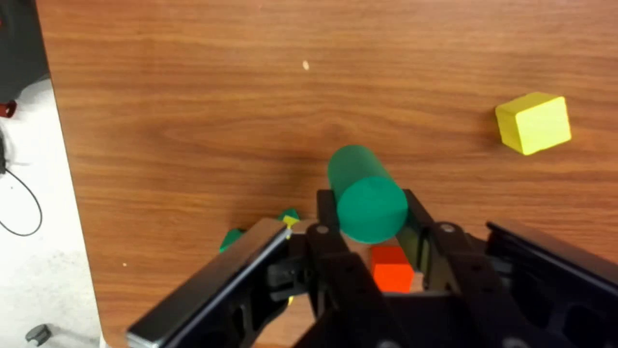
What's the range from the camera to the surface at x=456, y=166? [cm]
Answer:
26.4 cm.
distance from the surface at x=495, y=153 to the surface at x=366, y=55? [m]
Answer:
0.118 m.
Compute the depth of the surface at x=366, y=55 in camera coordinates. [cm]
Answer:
24.3 cm.
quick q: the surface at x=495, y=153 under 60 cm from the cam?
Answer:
Yep.
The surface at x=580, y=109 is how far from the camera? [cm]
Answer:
24.4 cm.
